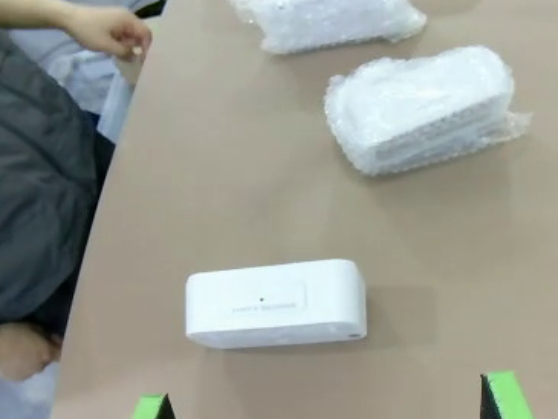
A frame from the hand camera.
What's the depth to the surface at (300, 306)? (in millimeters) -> About 389 millimeters
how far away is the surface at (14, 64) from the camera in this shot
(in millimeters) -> About 625 millimeters
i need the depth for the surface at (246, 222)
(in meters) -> About 0.516 meters
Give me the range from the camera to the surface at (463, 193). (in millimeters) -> About 466 millimeters
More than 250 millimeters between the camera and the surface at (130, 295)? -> Yes
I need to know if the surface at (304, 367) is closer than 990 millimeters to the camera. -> Yes
